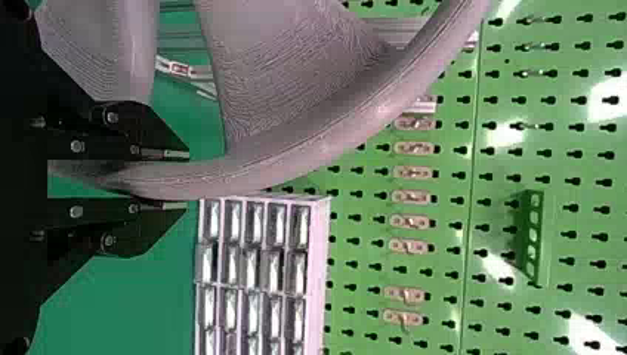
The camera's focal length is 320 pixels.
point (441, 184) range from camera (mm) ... 636
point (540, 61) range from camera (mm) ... 594
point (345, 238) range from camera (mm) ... 679
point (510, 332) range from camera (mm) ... 610
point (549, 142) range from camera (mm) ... 593
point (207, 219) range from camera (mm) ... 583
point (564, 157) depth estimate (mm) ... 588
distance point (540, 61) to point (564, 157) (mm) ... 186
